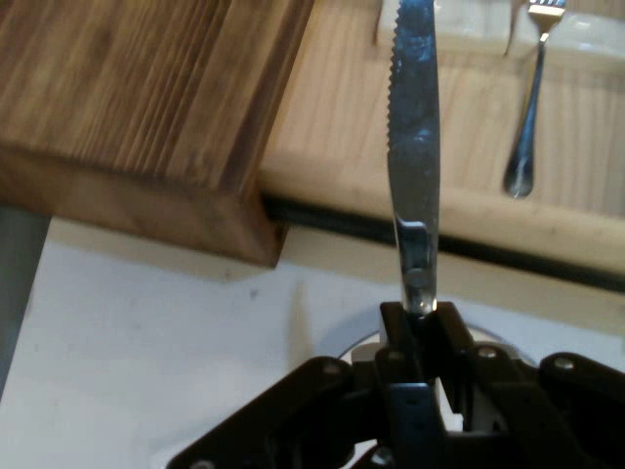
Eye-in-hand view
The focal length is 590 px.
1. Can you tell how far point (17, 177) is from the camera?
42.5 centimetres
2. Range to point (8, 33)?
40.2 centimetres
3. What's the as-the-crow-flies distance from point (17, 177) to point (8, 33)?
9.8 centimetres
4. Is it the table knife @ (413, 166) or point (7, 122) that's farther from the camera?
Point (7, 122)
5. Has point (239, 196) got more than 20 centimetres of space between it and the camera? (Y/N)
Y
